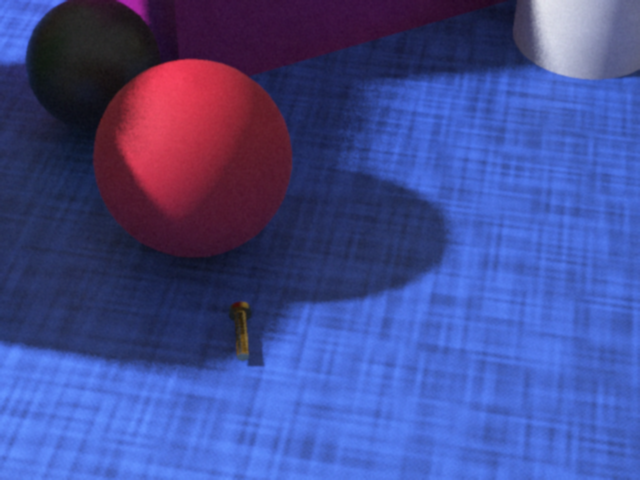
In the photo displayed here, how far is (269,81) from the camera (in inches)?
20.28

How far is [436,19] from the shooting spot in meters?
0.547

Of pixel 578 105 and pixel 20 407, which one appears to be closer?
pixel 20 407

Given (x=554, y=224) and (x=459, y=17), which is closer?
(x=554, y=224)

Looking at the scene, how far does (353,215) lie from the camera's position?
45.7 centimetres

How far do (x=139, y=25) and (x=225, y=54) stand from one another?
0.046 metres

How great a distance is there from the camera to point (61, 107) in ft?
1.525

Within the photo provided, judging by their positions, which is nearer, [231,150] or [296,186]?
[231,150]

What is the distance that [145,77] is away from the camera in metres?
0.411

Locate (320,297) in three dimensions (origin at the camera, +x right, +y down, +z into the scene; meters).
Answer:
(0.000, 0.019, 0.427)

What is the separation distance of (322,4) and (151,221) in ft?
0.491

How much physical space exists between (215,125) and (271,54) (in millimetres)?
126

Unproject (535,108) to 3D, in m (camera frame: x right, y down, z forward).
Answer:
(0.086, -0.053, 0.504)

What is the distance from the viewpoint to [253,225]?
41.5 cm

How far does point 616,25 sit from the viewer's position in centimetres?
50.1

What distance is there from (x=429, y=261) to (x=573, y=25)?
12.9cm

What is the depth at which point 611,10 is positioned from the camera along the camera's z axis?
1.626 ft
